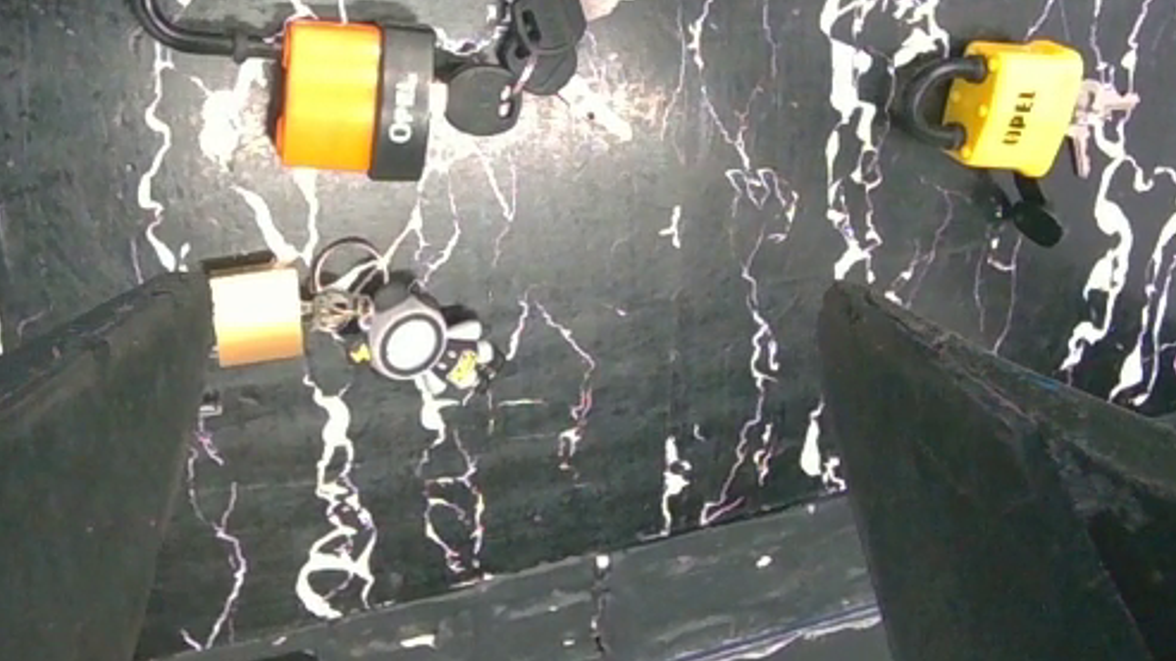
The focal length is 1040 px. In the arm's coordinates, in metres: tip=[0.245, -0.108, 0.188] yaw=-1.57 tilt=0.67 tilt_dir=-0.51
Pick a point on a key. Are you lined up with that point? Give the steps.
Key: pixel (483, 103)
Going straight down, the gripper lands at: (316, 84)
Error right in the picture: about 0.051 m
Error up in the picture: about -0.011 m
Picture right, in the arm's axes = (cos(yaw), sin(yaw)) = (cos(-1.57), sin(-1.57)) = (0.001, -1.000)
Picture up, in the arm's axes = (-sin(yaw), cos(yaw)) = (1.000, 0.001)
Move = error right * picture right + error up * picture up = 0.051 * (0.001, -1.000) + (-0.011) * (1.000, 0.001) = (-0.011, -0.051) m
Goal = tip + move = (0.245, -0.108) + (-0.011, -0.051) = (0.234, -0.159) m
Length of the move = sqrt((-0.011)^2 + (-0.051)^2) = 0.052 m
Lined up (within 0.02 m)? 0.052 >= 0.02, so no
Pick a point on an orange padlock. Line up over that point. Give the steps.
Orange padlock: pixel (356, 68)
Going straight down, the gripper lands at: (316, 84)
Error right in the picture: about 0.012 m
Error up in the picture: about 0.004 m
Picture right, in the arm's axes = (cos(yaw), sin(yaw)) = (cos(-1.57), sin(-1.57)) = (0.001, -1.000)
Picture up, in the arm's axes = (-sin(yaw), cos(yaw)) = (1.000, 0.001)
Move = error right * picture right + error up * picture up = 0.012 * (0.001, -1.000) + 0.004 * (1.000, 0.001) = (0.004, -0.012) m
Goal = tip + move = (0.245, -0.108) + (0.004, -0.012) = (0.249, -0.120) m
Length of the move = sqrt(0.004^2 + (-0.012)^2) = 0.013 m
Lined up before moving (within 0.02 m)? 0.013 < 0.02, so yes
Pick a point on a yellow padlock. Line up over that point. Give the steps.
Yellow padlock: pixel (1017, 79)
Going straight down, the gripper lands at: (316, 84)
Error right in the picture: about 0.249 m
Error up in the picture: about -0.014 m
Picture right, in the arm's axes = (cos(yaw), sin(yaw)) = (cos(-1.57), sin(-1.57)) = (0.001, -1.000)
Picture up, in the arm's axes = (-sin(yaw), cos(yaw)) = (1.000, 0.001)
Move = error right * picture right + error up * picture up = 0.249 * (0.001, -1.000) + (-0.014) * (1.000, 0.001) = (-0.014, -0.249) m
Goal = tip + move = (0.245, -0.108) + (-0.014, -0.249) = (0.231, -0.357) m
Length of the move = sqrt((-0.014)^2 + (-0.249)^2) = 0.249 m
Lined up before moving (within 0.02 m)? 0.249 >= 0.02, so no
